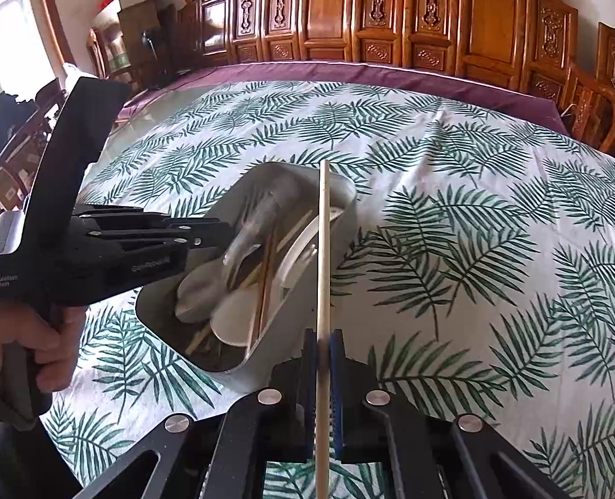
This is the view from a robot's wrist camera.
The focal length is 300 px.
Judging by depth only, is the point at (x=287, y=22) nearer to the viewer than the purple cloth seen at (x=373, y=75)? Nope
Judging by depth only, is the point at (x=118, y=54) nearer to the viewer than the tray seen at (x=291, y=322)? Nope
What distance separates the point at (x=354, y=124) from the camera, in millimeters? Around 451 mm.
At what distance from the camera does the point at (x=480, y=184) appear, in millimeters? The camera is 324 mm from the point at (x=480, y=184).
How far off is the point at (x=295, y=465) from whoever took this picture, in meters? Somewhere near 0.169 m.
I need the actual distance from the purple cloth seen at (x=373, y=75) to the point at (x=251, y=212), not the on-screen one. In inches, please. Close to 35.6 in.
